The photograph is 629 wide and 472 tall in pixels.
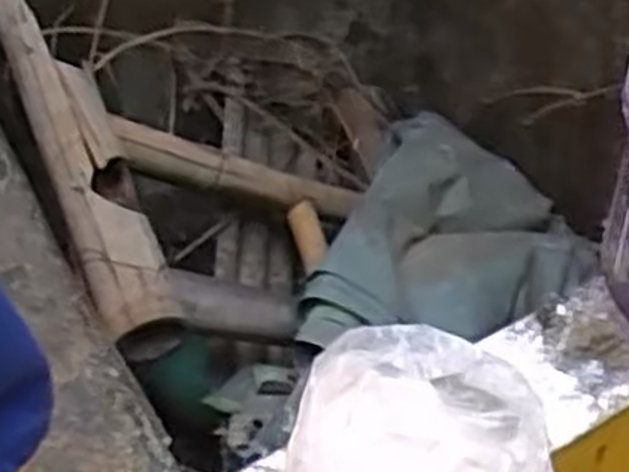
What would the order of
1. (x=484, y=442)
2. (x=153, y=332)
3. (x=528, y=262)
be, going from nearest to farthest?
(x=484, y=442), (x=153, y=332), (x=528, y=262)

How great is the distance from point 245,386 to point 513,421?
1.734 feet

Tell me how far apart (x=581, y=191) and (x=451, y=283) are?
29.4cm

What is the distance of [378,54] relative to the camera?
1.65m

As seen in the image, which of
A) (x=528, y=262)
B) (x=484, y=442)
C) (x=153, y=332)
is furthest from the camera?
(x=528, y=262)

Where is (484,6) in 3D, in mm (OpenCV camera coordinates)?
(221, -297, 1329)

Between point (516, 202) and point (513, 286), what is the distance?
0.448 feet

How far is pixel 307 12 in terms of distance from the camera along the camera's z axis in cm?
145.2

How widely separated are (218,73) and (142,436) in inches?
31.83

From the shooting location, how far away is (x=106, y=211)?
0.96 metres

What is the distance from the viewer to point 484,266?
111.3cm

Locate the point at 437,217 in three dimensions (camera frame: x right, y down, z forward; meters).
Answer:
(0.138, -0.021, 1.158)

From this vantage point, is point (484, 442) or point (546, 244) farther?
point (546, 244)

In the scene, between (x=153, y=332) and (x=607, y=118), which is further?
(x=607, y=118)

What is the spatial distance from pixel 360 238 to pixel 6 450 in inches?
25.98

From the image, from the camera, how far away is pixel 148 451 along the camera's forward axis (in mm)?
719

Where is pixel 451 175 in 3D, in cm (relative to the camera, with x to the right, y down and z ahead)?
(16.1, -7.1, 119.9)

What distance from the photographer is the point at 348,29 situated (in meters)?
1.53

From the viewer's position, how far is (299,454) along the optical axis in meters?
0.61

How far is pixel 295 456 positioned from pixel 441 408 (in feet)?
0.35

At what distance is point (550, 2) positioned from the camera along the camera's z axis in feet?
3.90

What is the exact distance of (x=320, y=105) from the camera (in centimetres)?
158.0
